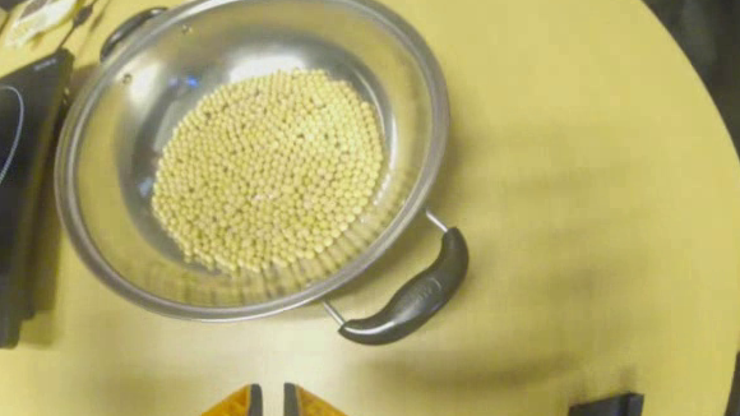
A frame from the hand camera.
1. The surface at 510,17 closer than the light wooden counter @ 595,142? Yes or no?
No
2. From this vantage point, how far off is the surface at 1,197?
0.269 meters
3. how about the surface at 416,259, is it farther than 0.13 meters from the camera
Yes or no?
Yes
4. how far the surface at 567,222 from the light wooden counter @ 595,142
0.084 meters
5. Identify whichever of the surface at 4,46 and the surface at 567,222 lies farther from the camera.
The surface at 4,46
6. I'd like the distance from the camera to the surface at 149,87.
0.300 meters
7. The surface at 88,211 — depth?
0.240 meters
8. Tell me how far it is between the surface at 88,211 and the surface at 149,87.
0.138 meters
